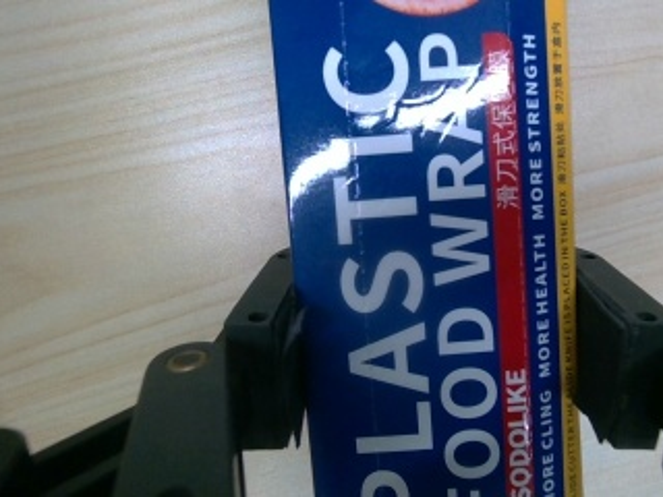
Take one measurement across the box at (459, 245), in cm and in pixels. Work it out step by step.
Physical span ~ 5.1 cm
Edge pixels: (293, 252), (572, 241)
Span in the image = sqrt((572 - 293)**2 + (252 - 241)**2) = 279 px
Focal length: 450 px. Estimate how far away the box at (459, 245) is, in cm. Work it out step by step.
Depth = focal length * physical span / span in the image = 450 * 5.1 / 279 = 8.2 cm
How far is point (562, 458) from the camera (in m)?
0.085
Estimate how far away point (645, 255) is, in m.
0.141
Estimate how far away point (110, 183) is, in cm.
12.5
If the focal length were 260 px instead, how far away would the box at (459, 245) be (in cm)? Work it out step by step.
Depth = focal length * physical span / span in the image = 260 * 5.1 / 279 = 4.8 cm
